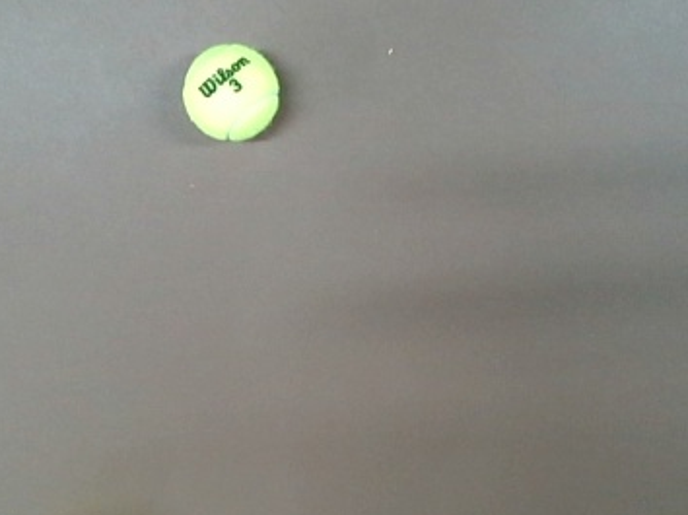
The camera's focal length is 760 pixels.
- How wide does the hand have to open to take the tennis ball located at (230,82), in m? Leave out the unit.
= 0.066
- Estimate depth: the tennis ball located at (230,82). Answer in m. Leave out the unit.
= 0.518
